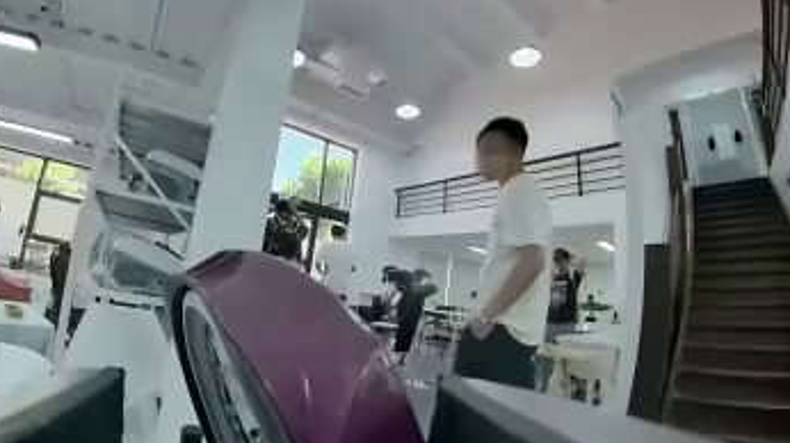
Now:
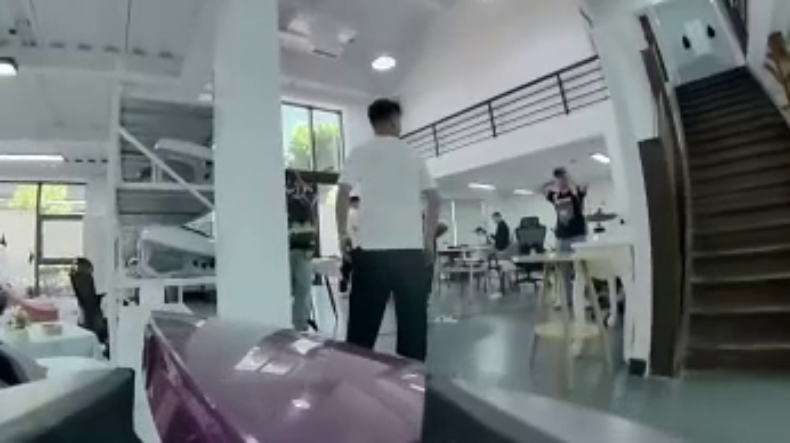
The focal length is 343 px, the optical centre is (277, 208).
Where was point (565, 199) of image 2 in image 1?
[561, 282]
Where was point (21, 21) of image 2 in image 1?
[53, 0]
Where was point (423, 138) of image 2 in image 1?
[433, 192]
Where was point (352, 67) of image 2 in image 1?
[376, 109]
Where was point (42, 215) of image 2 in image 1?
[41, 191]
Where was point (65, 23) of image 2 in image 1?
[94, 12]
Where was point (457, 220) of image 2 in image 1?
[452, 281]
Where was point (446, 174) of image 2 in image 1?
[449, 233]
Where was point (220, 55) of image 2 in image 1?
[230, 77]
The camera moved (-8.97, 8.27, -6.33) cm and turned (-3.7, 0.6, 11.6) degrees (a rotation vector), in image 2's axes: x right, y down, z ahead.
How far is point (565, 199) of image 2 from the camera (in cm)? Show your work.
Match in image 1: (561, 282)
Lens distortion: too large to triangulate
Depth by eye ≈ 315.0 cm
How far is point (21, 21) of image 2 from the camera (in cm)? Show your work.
Match in image 1: (53, 0)
Lens distortion: too large to triangulate
Depth by eye ≈ 211.4 cm
